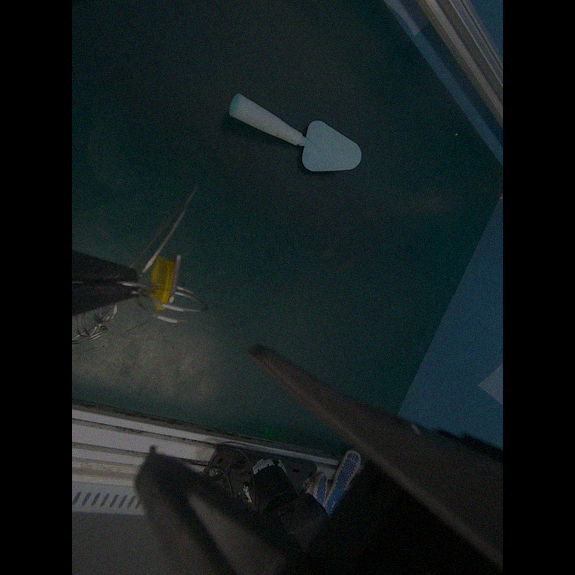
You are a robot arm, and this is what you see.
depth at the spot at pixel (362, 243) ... 44.3 centimeters
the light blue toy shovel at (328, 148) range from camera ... 36.8 centimeters
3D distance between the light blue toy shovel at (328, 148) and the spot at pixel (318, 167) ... 3.2 centimeters
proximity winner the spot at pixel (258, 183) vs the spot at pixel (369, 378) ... The spot at pixel (258, 183)
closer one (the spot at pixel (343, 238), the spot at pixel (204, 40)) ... The spot at pixel (204, 40)
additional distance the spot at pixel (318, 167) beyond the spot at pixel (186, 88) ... 8.6 centimeters
